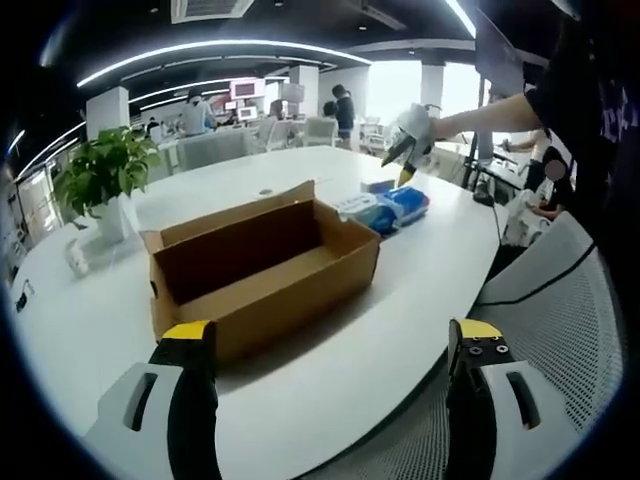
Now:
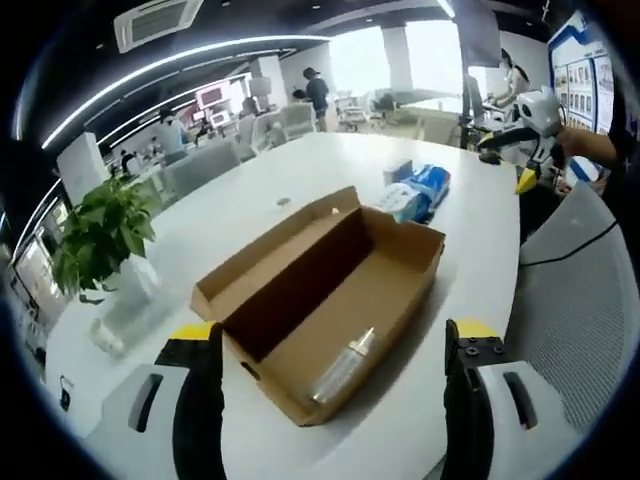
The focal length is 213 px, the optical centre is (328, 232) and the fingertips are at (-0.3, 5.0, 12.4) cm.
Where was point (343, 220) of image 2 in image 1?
[292, 206]
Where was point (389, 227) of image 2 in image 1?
[334, 224]
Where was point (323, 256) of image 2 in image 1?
[264, 231]
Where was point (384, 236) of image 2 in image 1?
[331, 233]
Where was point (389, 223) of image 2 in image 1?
[335, 219]
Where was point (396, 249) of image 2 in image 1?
[339, 247]
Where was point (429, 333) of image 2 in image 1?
[349, 326]
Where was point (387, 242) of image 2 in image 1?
[333, 239]
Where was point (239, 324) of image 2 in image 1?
[171, 260]
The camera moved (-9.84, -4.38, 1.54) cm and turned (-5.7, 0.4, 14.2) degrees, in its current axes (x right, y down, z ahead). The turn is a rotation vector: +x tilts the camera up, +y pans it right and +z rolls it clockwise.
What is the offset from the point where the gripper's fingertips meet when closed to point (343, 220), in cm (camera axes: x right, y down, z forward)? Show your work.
Same point in image 1: (292, 206)
Lens distortion: small
Without the rotation = (292, 206) rotated by (5.7, -0.4, -14.2) degrees = (282, 194)
Disparity in x = 282 - 343 = -61 px
Pixels from centre = 282 - 328 = -46 px
Depth = (focal length * move right - pixels from centre * move ahead) / disparity = (213 * (-9.84) - (-46) * 1.54) / (-61) = (-2095.92 - (-70.84)) / (-61) = -2025.08 / (-61) = 33.2 cm
Right of the camera = (x - centre x) * depth / focal length = (343 - 328) * 33.2 / 213 = 2.3 cm
Down from the camera = (y - centre y) * depth / focal length = (220 - 232) * 33.2 / 213 = -1.9 cm
From the fingertips = (right, down, depth) - fingertips = (2.3, -1.9, 33.2) - (-0.3, 5.0, 12.4) = (2.6, -6.9, 20.8) cm
If I closed now, would that point be between the fingertips? no
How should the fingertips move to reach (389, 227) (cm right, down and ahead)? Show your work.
Same point in image 1: (334, 224)
Lens distortion: small
Without the rotation = (334, 224) rotated by (5.7, -0.4, -14.2) degrees = (328, 202)
Disparity in x = 328 - 389 = -61 px
Pixels from centre = 328 - 328 = 0 px
Depth = (focal length * move right - pixels from centre * move ahead) / disparity = (213 * (-9.84) - 0 * 1.54) / (-61) = (-2095.92 - 0) / (-61) = -2095.92 / (-61) = 34.4 cm
Right of the camera ~ 10.1 cm
Down from the camera ~ -0.8 cm
From the fingertips = (right, down, depth) - fingertips = (10.1, -0.8, 34.4) - (-0.3, 5.0, 12.4) = (10.4, -5.8, 22.0) cm
If I closed now, would that point be between the fingertips? no
